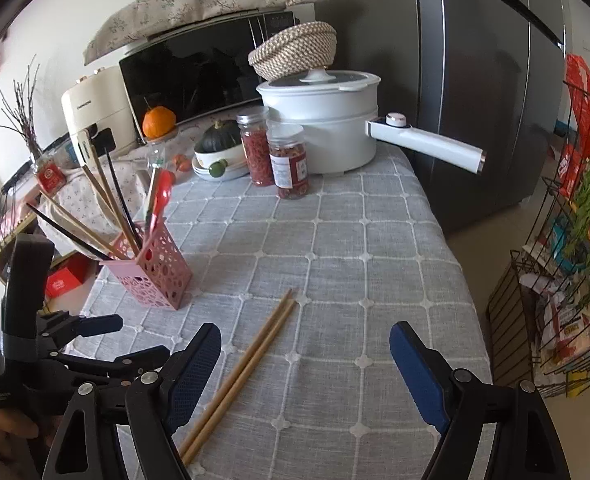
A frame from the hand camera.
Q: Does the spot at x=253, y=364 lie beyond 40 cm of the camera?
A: No.
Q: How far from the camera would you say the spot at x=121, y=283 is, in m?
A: Around 0.265 m.
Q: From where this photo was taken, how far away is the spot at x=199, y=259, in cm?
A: Around 35.5 cm.
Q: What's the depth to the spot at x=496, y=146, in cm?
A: Around 50.2 cm.
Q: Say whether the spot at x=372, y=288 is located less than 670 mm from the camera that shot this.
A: Yes.
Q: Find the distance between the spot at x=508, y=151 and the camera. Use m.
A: Around 0.534 m.
